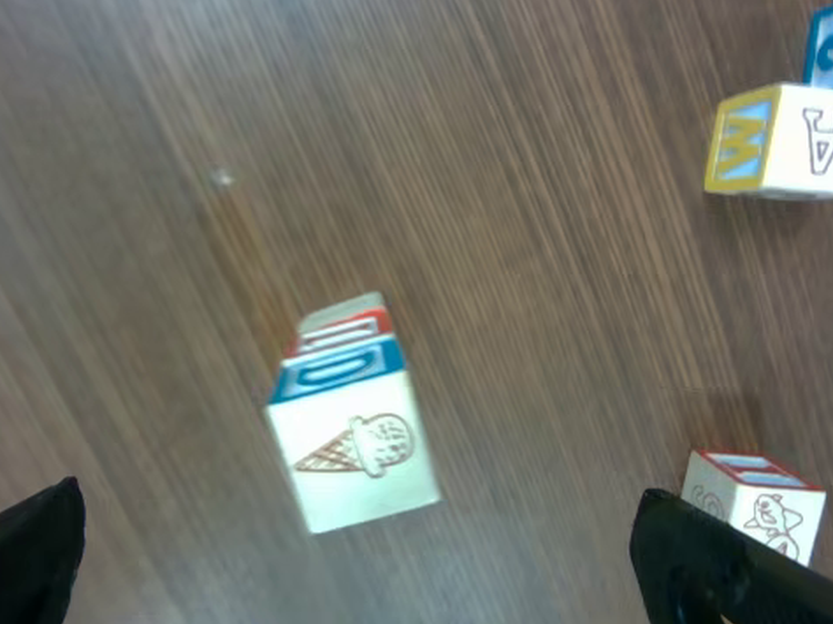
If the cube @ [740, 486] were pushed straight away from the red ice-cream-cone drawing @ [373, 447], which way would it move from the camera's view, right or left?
right
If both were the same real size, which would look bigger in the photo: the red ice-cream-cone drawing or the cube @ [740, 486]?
the red ice-cream-cone drawing
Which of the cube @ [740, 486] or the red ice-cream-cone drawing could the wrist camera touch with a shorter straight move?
the red ice-cream-cone drawing
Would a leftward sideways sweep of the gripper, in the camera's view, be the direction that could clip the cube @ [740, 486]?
no
